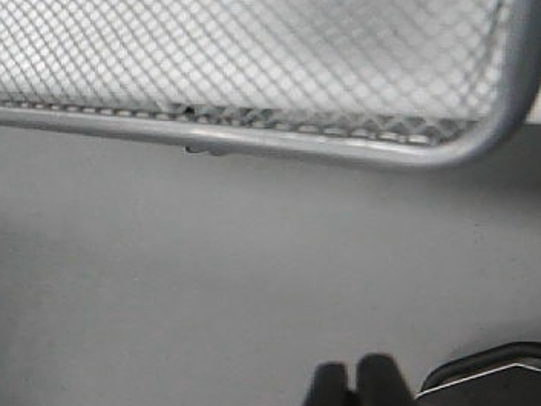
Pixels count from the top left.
**Could you estimate how far the spot at [354, 120] is from the camera (centimetres)? Answer in JSON.**
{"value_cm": 26.2}

**Estimate how far from the lens the spot at [121, 36] is. Give it in centimetres. Answer in JSON.**
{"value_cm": 32.7}

**the depth at the spot at [515, 221] (centimetres)? Answer in JSON.**
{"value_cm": 99.9}

